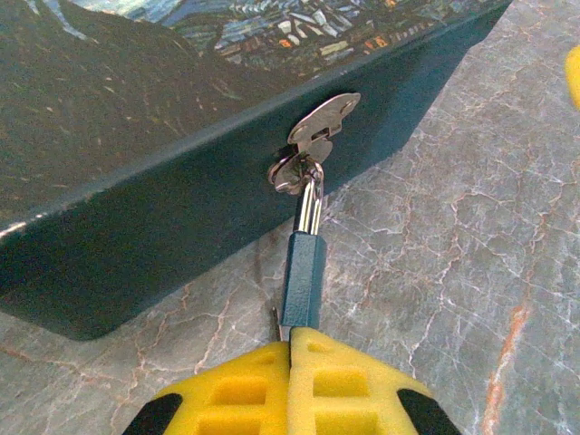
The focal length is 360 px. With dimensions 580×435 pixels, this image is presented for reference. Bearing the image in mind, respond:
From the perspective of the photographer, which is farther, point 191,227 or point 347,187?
point 347,187

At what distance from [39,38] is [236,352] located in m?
0.10

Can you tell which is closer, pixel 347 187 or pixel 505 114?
pixel 347 187

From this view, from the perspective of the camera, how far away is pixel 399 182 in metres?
0.16

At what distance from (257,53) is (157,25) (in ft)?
0.08

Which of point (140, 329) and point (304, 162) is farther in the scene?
point (140, 329)

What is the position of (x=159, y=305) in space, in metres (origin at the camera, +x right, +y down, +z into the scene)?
(-0.044, 0.030, 0.122)

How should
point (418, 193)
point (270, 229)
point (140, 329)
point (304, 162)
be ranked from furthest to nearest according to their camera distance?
1. point (418, 193)
2. point (270, 229)
3. point (140, 329)
4. point (304, 162)

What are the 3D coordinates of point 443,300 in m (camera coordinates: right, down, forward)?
(0.062, 0.032, 0.138)

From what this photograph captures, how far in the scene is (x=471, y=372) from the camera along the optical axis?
127 mm

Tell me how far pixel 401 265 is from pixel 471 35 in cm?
8.3

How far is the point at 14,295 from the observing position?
0.07m

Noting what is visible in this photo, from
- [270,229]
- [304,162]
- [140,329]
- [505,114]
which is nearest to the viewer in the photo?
[304,162]

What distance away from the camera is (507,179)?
171mm

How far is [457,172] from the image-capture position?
16.9 centimetres

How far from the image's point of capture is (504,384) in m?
0.13

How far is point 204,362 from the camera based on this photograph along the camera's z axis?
0.12 m

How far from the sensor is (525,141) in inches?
7.28

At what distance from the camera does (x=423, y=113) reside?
0.15 m

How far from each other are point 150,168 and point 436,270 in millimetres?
121

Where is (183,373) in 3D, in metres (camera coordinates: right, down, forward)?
(-0.033, 0.050, 0.114)

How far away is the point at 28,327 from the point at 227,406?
0.09 m

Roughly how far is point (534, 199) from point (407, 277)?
82 millimetres
